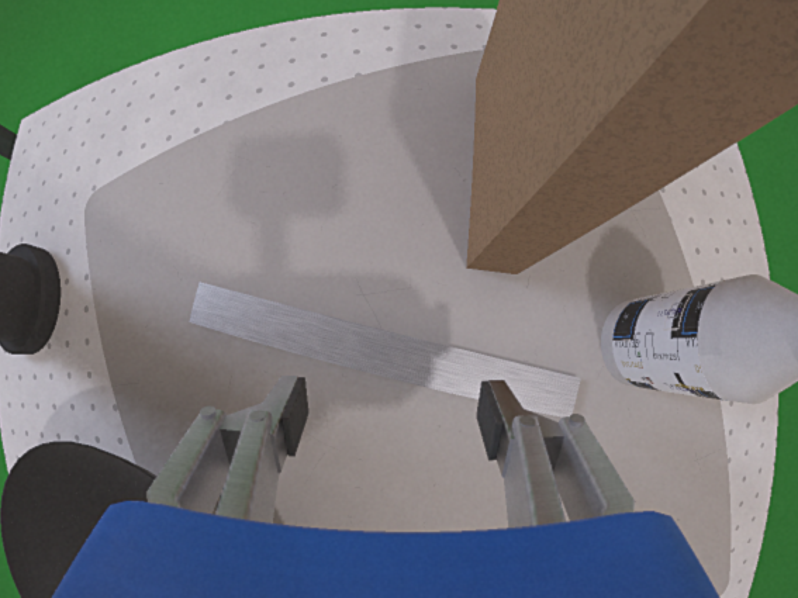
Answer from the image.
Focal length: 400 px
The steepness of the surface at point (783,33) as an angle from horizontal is 90 deg.
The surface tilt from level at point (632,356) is 90 deg.
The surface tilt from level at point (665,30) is 90 deg.
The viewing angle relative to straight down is 7 deg.
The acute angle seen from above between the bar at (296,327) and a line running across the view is 14 deg.
